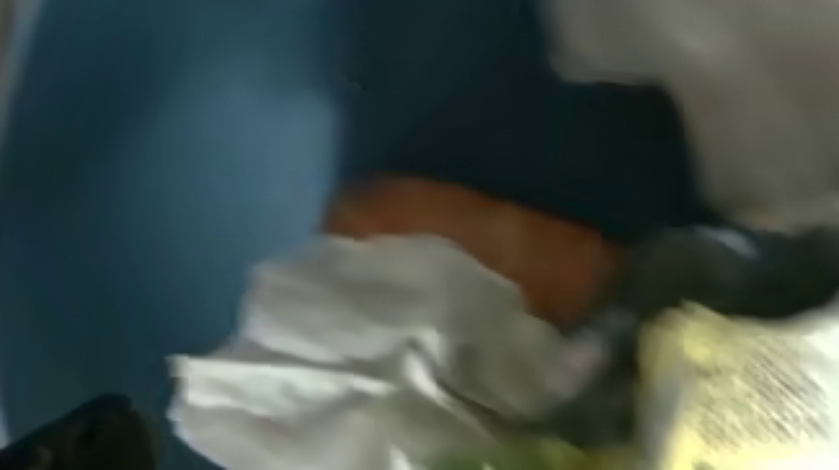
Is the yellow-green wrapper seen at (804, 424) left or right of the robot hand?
Right.

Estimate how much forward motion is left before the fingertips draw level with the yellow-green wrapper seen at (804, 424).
Roughly 1.7 cm.

